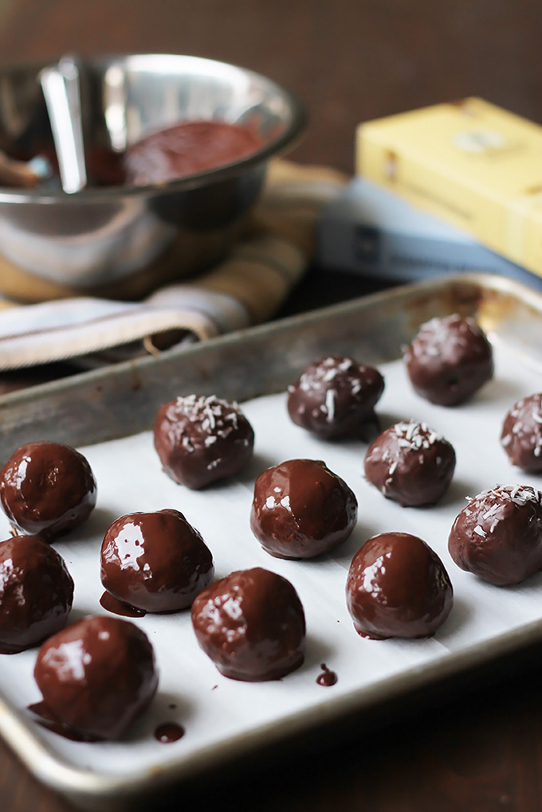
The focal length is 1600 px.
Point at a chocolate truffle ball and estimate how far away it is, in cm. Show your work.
Location: (97, 677)
Edge pixels: (60, 722), (136, 626)
Span in pixels = sqrt((136 - 60)^2 + (722 - 626)^2) = 122 px
True span ≈ 3.6 cm
Distance from the camera = focal length * true span / span in pixels = 1600 * 3.6 / 122 = 47.2 cm
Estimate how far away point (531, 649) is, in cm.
49.0
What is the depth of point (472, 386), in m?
0.630
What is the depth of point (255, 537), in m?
0.557
